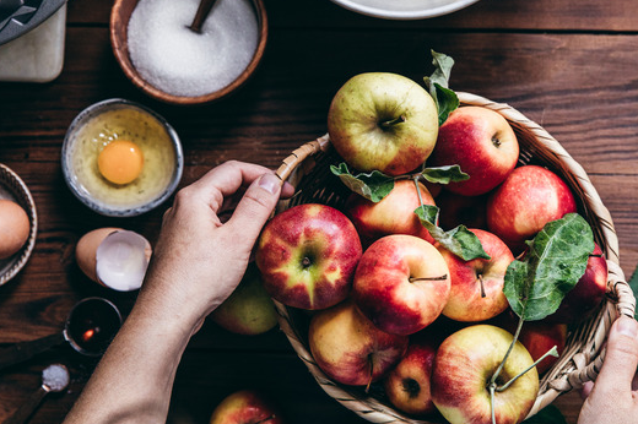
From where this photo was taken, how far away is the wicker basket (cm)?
Around 64.0 centimetres.

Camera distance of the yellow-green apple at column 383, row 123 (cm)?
Around 57.3 centimetres.

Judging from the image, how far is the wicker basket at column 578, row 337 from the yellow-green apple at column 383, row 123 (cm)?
Around 21.8 centimetres.

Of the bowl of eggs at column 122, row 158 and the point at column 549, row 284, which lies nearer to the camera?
The point at column 549, row 284.

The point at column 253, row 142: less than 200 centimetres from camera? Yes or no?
Yes.

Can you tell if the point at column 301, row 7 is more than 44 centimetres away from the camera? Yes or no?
Yes.

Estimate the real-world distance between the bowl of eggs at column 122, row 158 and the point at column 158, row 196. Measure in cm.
Around 4.2 centimetres.

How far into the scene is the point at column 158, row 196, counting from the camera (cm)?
Around 67.6 centimetres.

